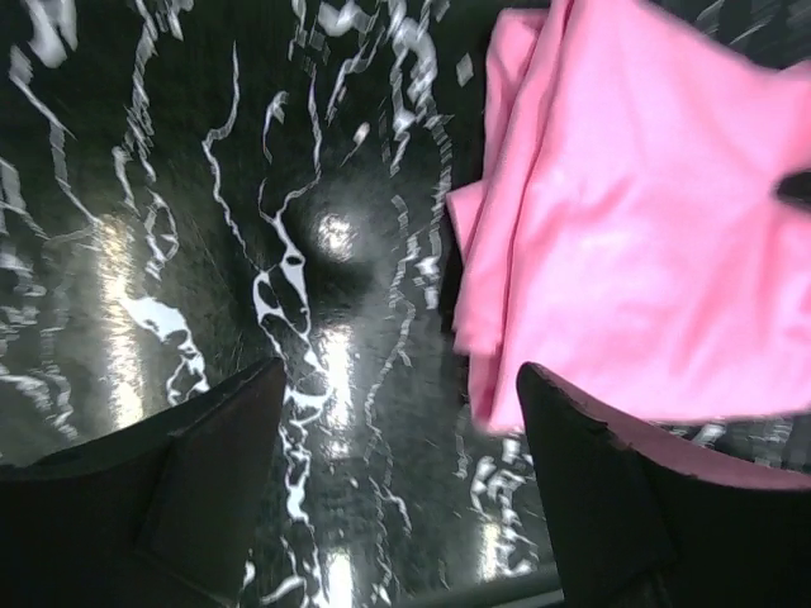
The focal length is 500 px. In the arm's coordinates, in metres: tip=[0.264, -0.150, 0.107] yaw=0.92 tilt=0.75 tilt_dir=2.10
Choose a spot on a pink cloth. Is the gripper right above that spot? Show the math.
Pink cloth: pixel (638, 262)
Spot straight below the gripper: (336, 313)
Offset right in the image ≈ 0.153 m
Offset up in the image ≈ 0.024 m
Image right, in the arm's axes = (cos(yaw), sin(yaw)) = (cos(0.92), sin(0.92)) = (0.606, 0.796)
Image up, in the arm's axes = (-sin(yaw), cos(yaw)) = (-0.796, 0.606)
Move = offset right × image right + offset up × image up = 0.153 × (0.606, 0.796) + 0.024 × (-0.796, 0.606) = (0.074, 0.136) m
Target = tip + move = (0.264, -0.150) + (0.074, 0.136) = (0.338, -0.014) m
Length of the move = √(0.074² + 0.136²) = 0.155 m
Lined up (within 0.02 m)? 0.155 ≥ 0.02, so no
